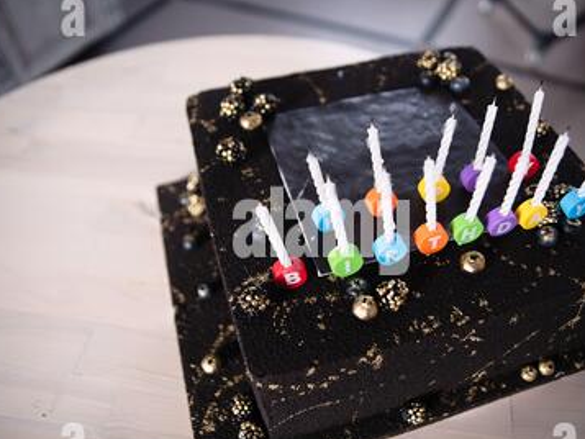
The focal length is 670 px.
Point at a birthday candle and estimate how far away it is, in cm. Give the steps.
Pixel: (536, 203)
Edges: (525, 228), (566, 133)
Apparent size = sqrt((566 - 525)^2 + (228 - 133)^2) = 103 px
Actual size: about 5.1 cm
Distance from the camera = focal length * actual size / apparent size = 670 * 5.1 / 103 = 33.2 cm
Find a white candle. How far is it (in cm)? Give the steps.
Pixel: (523, 154)
Edges: (503, 215), (543, 90)
Apparent size = sqrt((543 - 503)^2 + (215 - 90)^2) = 131 px
Actual size: about 5.8 cm
Distance from the camera = focal length * actual size / apparent size = 670 * 5.8 / 131 = 29.7 cm
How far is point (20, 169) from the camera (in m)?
0.47
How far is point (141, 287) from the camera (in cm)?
40.9
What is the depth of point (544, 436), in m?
0.35
